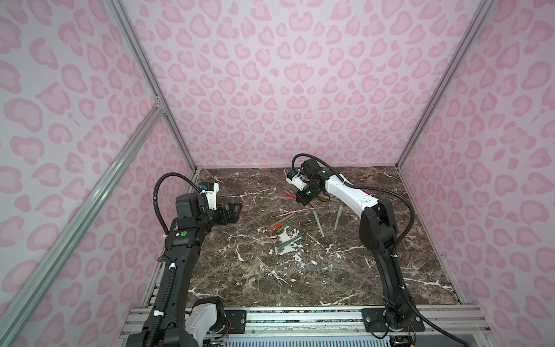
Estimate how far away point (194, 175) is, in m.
1.240
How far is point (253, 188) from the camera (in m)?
1.138
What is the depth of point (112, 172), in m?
0.675
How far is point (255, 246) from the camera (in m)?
0.931
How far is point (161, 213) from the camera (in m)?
0.560
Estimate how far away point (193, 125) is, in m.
1.070
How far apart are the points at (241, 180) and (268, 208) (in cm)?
24.7
